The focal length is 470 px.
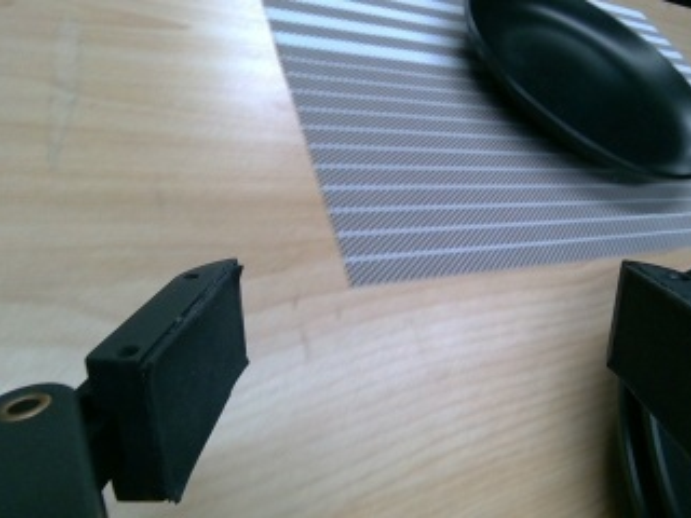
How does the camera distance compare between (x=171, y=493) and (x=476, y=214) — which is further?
(x=476, y=214)

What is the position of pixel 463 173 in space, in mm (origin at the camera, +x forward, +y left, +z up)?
(250, -64, 46)

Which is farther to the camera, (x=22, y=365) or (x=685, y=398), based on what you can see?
(x=22, y=365)

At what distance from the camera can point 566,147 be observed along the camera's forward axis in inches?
11.67

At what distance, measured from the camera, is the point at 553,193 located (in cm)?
26.6

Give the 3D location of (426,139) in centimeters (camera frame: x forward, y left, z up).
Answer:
(25.7, -4.5, 6.6)

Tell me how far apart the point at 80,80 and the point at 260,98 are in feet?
0.245

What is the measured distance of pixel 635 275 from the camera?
0.085 meters

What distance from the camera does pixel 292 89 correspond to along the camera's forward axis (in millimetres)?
244

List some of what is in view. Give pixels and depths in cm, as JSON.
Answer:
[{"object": "mat", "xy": [437, 182], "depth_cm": 24.0}]

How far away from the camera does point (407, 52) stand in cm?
29.7

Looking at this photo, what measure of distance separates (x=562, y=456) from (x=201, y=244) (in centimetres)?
16.3

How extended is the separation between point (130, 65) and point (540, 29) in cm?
30.6

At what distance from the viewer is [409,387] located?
175 mm

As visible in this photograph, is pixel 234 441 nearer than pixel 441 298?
Yes

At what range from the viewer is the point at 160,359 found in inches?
2.67

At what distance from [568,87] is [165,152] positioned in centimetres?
28.5

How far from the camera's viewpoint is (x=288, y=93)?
24.2cm
